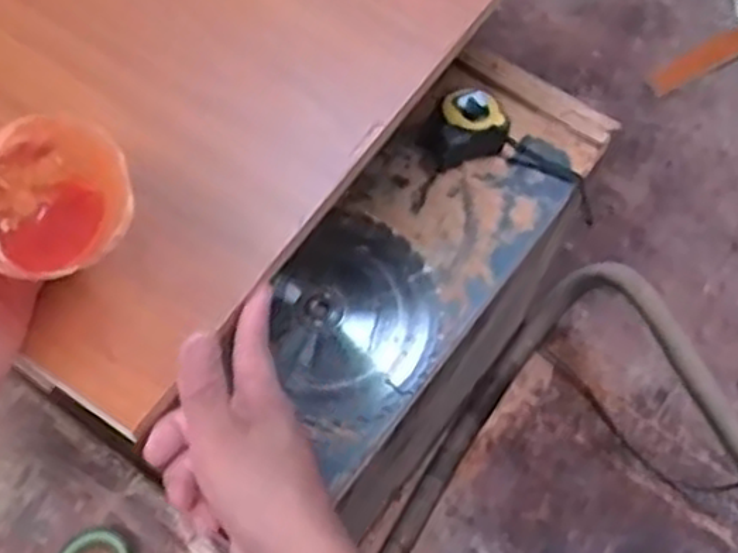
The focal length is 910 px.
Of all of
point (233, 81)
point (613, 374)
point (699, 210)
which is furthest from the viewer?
point (699, 210)

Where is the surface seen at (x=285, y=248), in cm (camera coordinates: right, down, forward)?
(-4.9, -1.6, 52.7)

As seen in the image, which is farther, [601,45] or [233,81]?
[601,45]

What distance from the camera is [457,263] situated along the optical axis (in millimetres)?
946

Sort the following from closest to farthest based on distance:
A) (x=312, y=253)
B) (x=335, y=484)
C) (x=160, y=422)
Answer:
(x=160, y=422), (x=335, y=484), (x=312, y=253)

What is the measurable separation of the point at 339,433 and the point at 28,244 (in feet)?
1.467

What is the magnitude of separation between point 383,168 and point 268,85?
16.44 inches

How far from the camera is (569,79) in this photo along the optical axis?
1.834 meters

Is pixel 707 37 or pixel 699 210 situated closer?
pixel 699 210

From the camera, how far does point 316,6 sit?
0.628 m

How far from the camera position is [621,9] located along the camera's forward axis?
189.1 centimetres

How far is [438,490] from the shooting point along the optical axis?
136.6cm

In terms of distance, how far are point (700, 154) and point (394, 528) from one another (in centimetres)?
94.5

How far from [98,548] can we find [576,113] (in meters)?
0.756

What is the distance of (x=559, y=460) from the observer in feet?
4.688

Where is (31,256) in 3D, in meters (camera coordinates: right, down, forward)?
(-0.174, -0.011, 0.463)

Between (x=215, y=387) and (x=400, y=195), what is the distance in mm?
581

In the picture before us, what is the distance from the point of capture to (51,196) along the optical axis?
46.8cm

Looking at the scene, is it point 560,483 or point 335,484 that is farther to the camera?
point 560,483

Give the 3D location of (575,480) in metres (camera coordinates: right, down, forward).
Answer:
(0.318, 0.316, 1.417)

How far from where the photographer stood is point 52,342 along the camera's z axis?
490 millimetres

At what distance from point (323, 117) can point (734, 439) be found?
2.669 feet

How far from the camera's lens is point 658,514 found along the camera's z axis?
1.388m
